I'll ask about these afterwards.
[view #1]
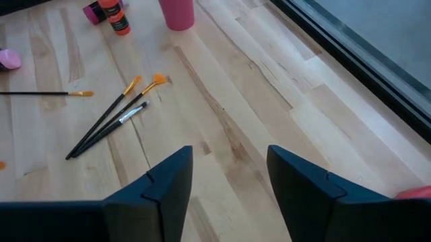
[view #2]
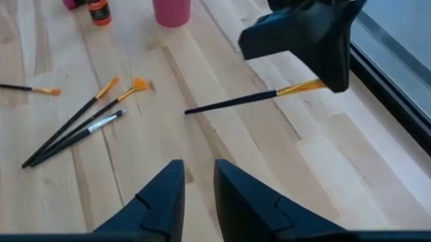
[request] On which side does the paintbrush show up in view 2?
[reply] Left.
